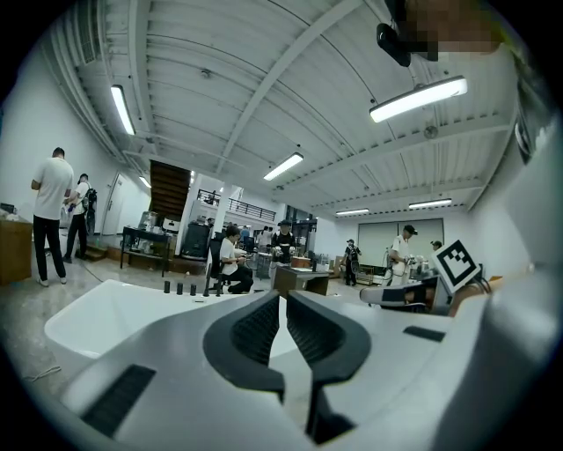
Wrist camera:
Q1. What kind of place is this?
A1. A large indoor workshop or lab

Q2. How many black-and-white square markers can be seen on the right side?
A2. There is one black-and-white square marker.

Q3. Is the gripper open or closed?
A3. Nearly closed

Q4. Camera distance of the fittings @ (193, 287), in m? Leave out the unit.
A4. 0.88

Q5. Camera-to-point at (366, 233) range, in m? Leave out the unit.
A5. 5.13

